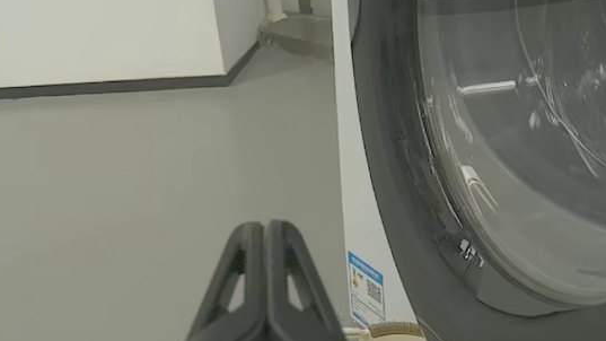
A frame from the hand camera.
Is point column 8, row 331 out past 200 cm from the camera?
no
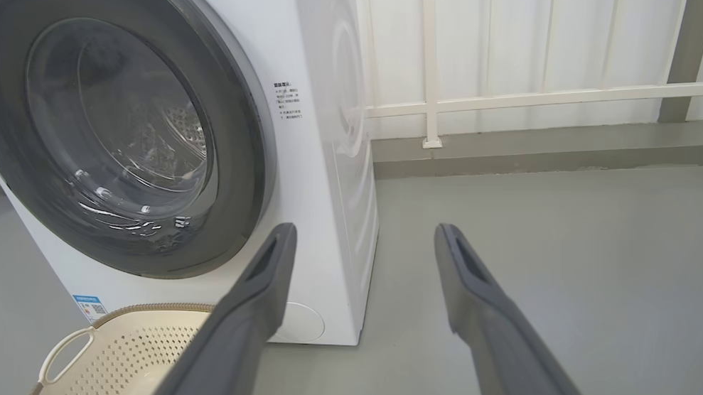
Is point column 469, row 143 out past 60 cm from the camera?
yes
